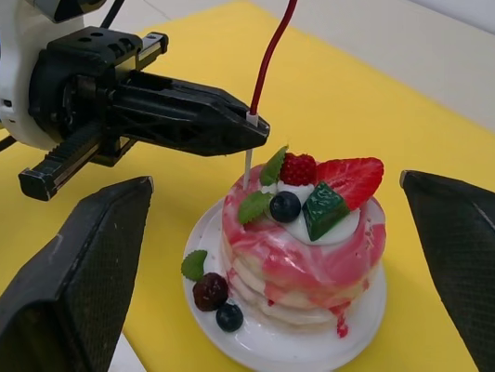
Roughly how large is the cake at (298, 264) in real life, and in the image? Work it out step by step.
True size: about 8.7 cm
Edge pixels: (290, 329), (312, 157)
Size in pixels = sqrt((312 - 290)^2 + (329 - 157)^2) = 173 px
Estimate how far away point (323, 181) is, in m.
0.168
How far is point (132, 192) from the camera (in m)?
0.085
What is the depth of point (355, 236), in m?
0.160
